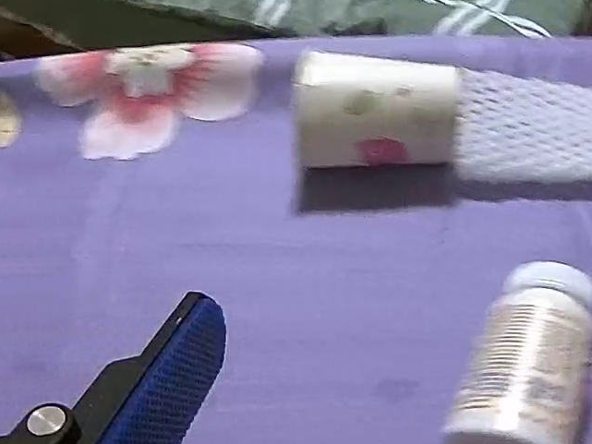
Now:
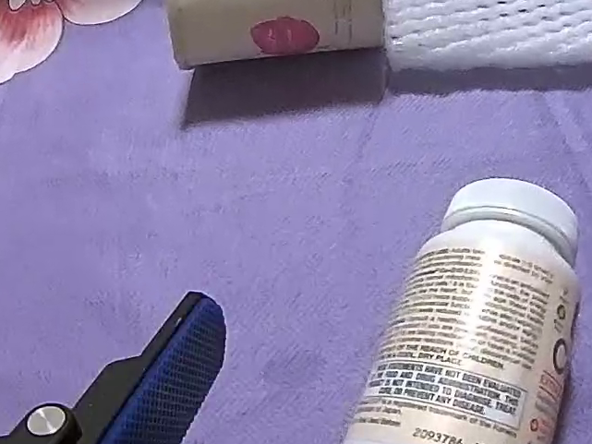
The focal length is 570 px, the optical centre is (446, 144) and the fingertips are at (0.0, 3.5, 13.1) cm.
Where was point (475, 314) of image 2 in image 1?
[533, 343]
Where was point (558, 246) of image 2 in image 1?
[585, 306]
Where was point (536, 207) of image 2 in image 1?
[569, 279]
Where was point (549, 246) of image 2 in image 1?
[579, 305]
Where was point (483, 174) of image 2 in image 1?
[529, 259]
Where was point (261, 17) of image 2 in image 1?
[366, 135]
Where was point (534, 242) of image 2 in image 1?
[569, 302]
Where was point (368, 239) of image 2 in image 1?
[445, 303]
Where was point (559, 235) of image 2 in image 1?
[585, 299]
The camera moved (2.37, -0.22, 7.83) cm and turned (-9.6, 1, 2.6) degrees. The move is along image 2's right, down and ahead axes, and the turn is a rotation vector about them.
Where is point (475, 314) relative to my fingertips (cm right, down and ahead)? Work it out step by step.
In image 1: (533, 343)
Lens distortion: too large to triangulate
Depth by eye ≈ 12.3 cm
Right of the camera = (x - centre x) × depth / focal length = (475 - 446) × 12.3 / 570 = 0.6 cm
Down from the camera = (y - centre y) × depth / focal length = (314 - 144) × 12.3 / 570 = 3.7 cm
Offset = (right, down, depth) - fingertips = (0.6, 3.7, 12.3) - (0.0, 3.5, 13.1) = (0.6, 0.2, -0.8) cm
If I closed now, would that point be between the fingertips? yes
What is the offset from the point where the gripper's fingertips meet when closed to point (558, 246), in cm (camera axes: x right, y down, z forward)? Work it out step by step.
In image 1: (585, 306)
Lens distortion: too large to triangulate
Depth by eye ≈ 14.6 cm
Right of the camera = (x - centre x) × depth / focal length = (558 - 446) × 14.6 / 570 = 2.9 cm
Down from the camera = (y - centre y) × depth / focal length = (246 - 144) × 14.6 / 570 = 2.6 cm
Offset = (right, down, depth) - fingertips = (2.9, 2.6, 14.6) - (0.0, 3.5, 13.1) = (2.9, -0.9, 1.5) cm
If I closed now, would that point be between the fingertips? no
